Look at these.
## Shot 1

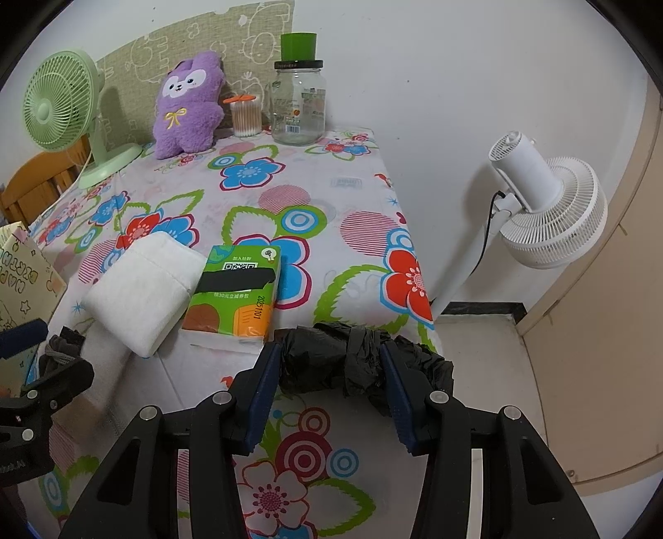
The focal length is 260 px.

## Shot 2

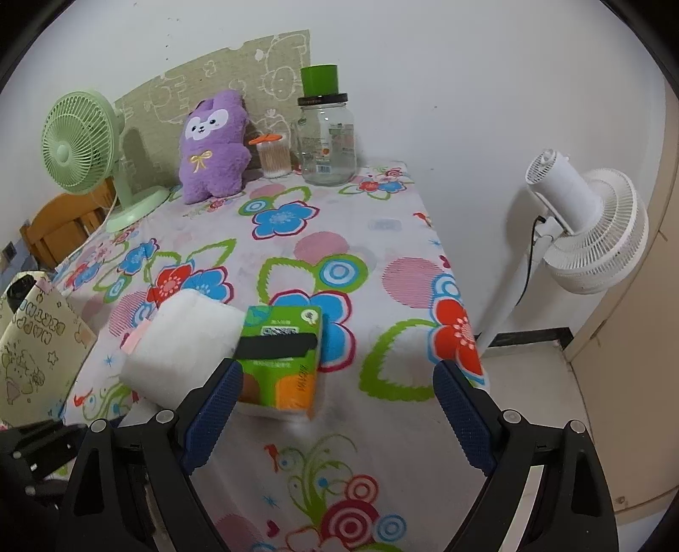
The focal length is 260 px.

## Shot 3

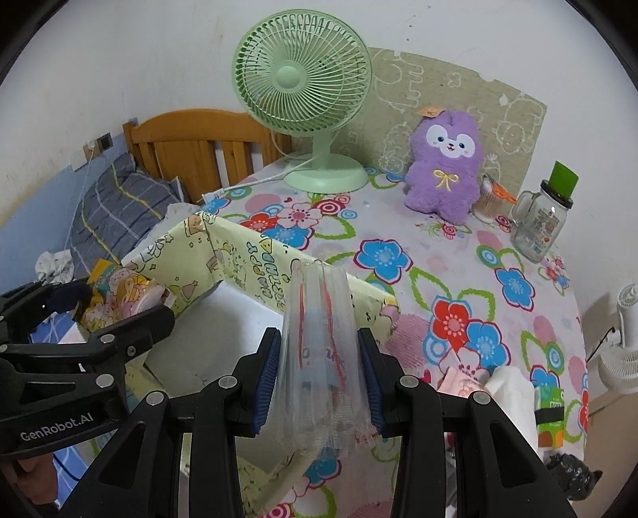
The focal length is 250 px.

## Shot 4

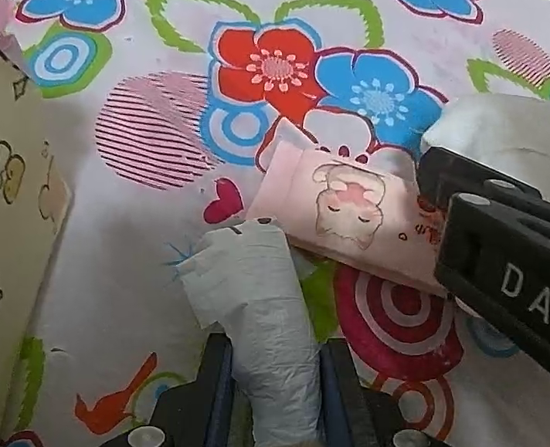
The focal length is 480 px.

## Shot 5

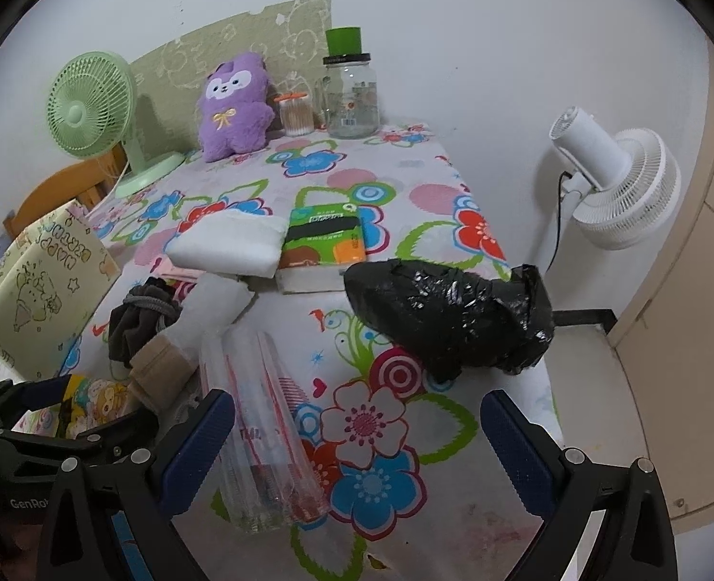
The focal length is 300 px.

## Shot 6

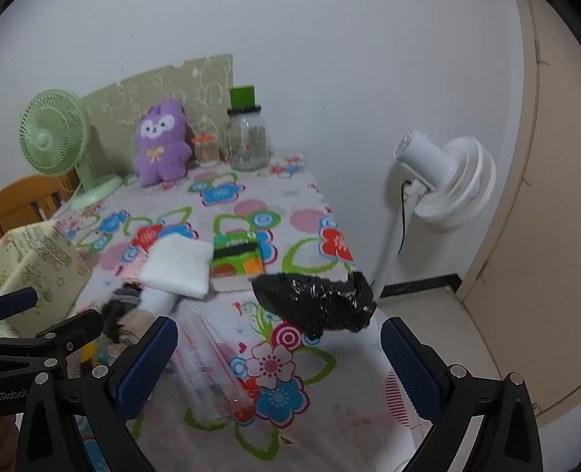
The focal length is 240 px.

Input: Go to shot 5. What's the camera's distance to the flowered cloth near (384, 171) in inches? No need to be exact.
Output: Close to 13 inches.
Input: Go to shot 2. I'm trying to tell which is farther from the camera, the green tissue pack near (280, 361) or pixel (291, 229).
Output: Pixel (291, 229) is the farther one.
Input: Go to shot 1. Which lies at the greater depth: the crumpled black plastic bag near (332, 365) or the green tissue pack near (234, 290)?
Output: It would be the green tissue pack.
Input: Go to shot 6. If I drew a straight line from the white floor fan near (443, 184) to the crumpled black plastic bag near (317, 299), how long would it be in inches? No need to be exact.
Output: Close to 21 inches.
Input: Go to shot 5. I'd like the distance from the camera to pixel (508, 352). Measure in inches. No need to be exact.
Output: The camera is 5 inches from pixel (508, 352).
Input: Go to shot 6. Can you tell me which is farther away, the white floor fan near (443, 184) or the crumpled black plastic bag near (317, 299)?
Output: The white floor fan, I'd say.
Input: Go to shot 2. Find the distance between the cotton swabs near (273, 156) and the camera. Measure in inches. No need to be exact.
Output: 16 inches or so.
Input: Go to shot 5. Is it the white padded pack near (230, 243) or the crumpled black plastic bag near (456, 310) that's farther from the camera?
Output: The white padded pack, it's more distant.
